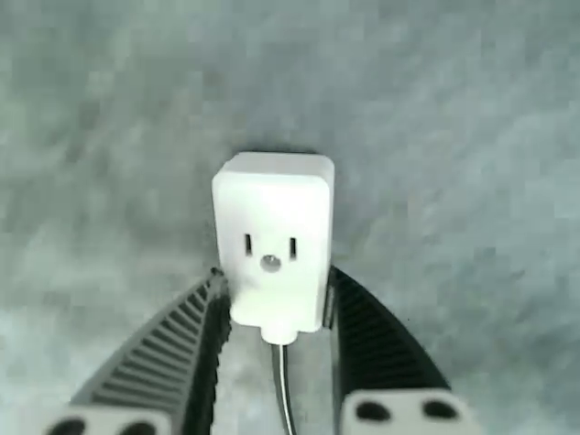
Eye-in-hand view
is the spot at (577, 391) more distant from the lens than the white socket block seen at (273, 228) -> Yes.
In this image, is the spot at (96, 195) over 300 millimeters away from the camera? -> No.
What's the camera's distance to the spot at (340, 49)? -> 103 millimeters, roughly.
